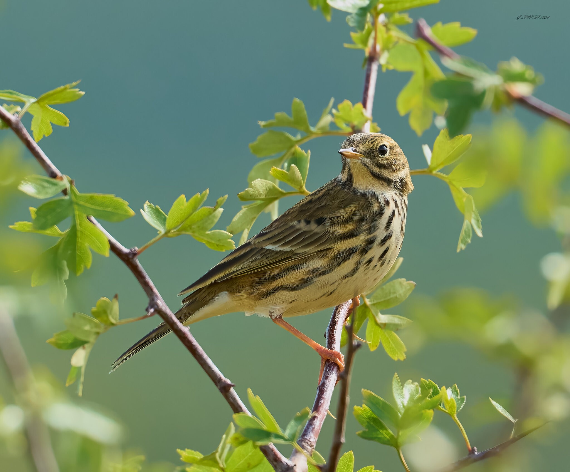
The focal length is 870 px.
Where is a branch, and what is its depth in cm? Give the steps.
Position in the image: (322, 390)
Endpoints: (300, 471), (346, 301)
Apparent size = sqrt((346 - 300)^2 + (471 - 301)^2) = 176 px
Real size ≈ 5.6 cm
Distance from the camera = focal length * real size / apparent size = 870 * 5.6 / 176 = 27.7 cm
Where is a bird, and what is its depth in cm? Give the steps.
Position in the image: (312, 249)
Endpoints: (113, 369), (407, 176)
Apparent size = sqrt((407 - 113)^2 + (369 - 176)^2) = 352 px
Real size ≈ 14.1 cm
Distance from the camera = focal length * real size / apparent size = 870 * 14.1 / 352 = 34.8 cm
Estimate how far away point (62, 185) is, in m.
0.224
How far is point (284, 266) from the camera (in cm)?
34.9
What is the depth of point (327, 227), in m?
0.348
